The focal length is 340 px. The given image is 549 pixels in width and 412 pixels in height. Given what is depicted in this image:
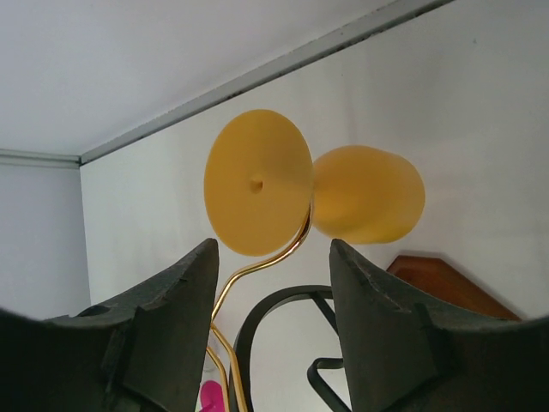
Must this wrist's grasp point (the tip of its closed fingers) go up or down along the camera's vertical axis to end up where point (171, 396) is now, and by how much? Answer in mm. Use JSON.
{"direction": "down", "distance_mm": 29}

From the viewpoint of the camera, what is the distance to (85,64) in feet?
1.474

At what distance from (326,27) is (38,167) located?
0.782 meters

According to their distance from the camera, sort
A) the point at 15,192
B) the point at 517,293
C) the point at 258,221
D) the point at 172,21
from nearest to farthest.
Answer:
the point at 258,221, the point at 517,293, the point at 172,21, the point at 15,192

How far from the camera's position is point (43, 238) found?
81.9cm

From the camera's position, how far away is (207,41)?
1.424 ft

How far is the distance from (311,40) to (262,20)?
0.280 ft

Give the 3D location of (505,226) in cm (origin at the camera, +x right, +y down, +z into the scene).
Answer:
(22.4, 2.0, 32.5)

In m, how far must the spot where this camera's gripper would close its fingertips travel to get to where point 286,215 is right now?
0.018

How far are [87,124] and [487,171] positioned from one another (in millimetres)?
688

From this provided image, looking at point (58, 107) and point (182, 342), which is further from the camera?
point (58, 107)

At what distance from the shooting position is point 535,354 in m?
0.035

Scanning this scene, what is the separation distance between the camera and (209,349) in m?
0.517

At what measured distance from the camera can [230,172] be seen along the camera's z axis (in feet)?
0.602

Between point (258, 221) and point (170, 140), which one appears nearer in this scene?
point (258, 221)

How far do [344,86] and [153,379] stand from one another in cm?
41.7

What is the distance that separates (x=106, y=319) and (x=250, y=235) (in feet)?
0.365

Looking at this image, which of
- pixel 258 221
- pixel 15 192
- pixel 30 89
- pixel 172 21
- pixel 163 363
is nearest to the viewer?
pixel 163 363

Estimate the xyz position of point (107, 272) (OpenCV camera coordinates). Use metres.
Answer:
(-0.394, 0.154, 0.773)

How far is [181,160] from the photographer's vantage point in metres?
0.612

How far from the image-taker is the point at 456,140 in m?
0.350

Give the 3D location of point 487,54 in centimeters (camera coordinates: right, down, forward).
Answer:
(21.1, -15.2, 33.2)

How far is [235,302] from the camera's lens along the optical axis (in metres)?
0.538

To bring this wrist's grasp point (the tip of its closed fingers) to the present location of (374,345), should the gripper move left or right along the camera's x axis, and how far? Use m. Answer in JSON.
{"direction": "right", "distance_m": 0.025}

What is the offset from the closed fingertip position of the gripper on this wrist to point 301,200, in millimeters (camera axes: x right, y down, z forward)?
(13, -19, 6)

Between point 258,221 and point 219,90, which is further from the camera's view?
point 219,90

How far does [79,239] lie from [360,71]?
0.828 m
